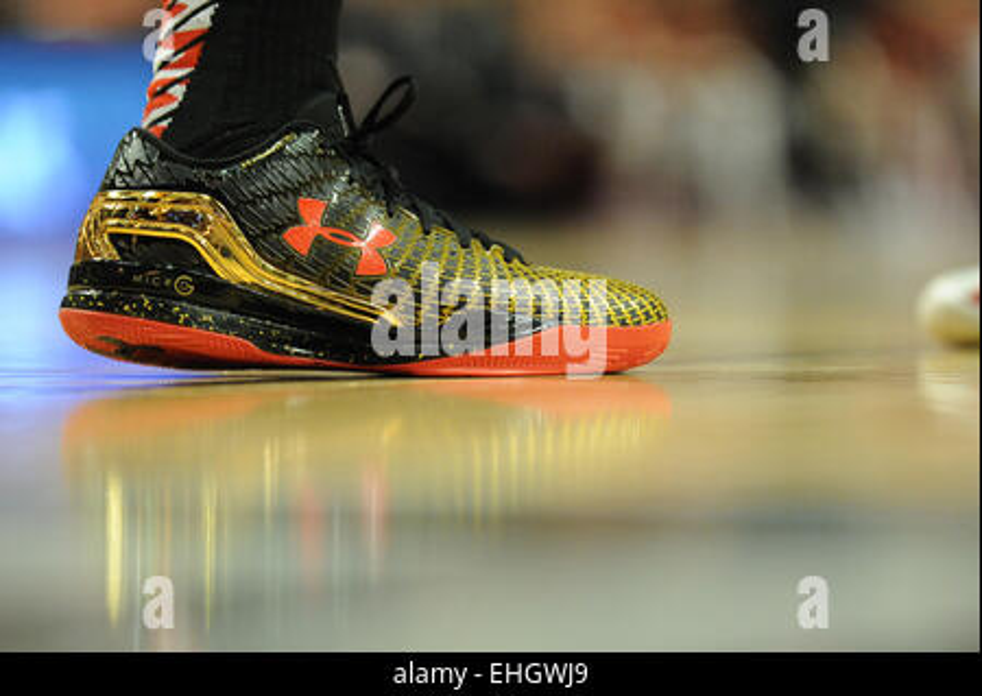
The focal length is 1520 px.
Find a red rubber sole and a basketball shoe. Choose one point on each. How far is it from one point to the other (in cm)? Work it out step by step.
Red rubber sole: at (247, 354), depth ≈ 76.2 cm
Basketball shoe: at (328, 267), depth ≈ 78.1 cm
Offset across the image ≈ 5.9 cm
Depth offset = 78.1 − 76.2 = 1.9 cm
Total distance = √(offset across the image² + depth offset²) = √(5.9² + 1.9²) = 6.2 cm
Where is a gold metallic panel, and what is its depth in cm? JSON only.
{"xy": [206, 241], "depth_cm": 75.9}
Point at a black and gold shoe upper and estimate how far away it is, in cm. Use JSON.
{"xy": [321, 228], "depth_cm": 78.5}
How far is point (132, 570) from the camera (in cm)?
48.0
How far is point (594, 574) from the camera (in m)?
0.477
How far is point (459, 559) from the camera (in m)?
0.485
